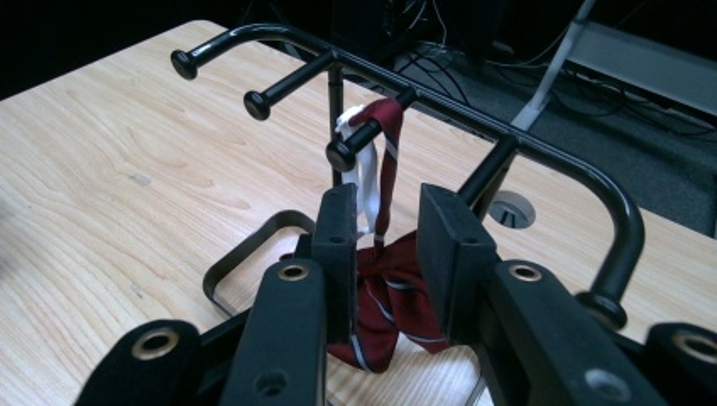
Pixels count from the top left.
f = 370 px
Check whether the distance from the camera to the black rack at pixel (467, 117) exceeds 77 millimeters.
a) Yes b) No
Answer:
a)
At what distance from the camera does the spot at (394, 339) appear?
a) 238 millimeters b) 144 millimeters c) 395 millimeters d) 87 millimeters
Answer:
a)
Which object lies further away from the lens, the spot at (487, 100) or the spot at (634, 285)?
a) the spot at (487, 100) b) the spot at (634, 285)
Answer:
a)
In this picture, how far from the camera is the spot at (574, 102)?
a) 2412 millimeters b) 1605 millimeters
Answer:
b)
Figure out the depth difference between the spot at (259, 274) and the closer spot at (437, 278)
a) 377 millimeters b) 207 millimeters c) 687 millimeters d) 1254 millimeters
Answer:
b)
What's the range from the camera to the spot at (371, 257)?
a) 109 millimeters b) 212 millimeters
Answer:
b)
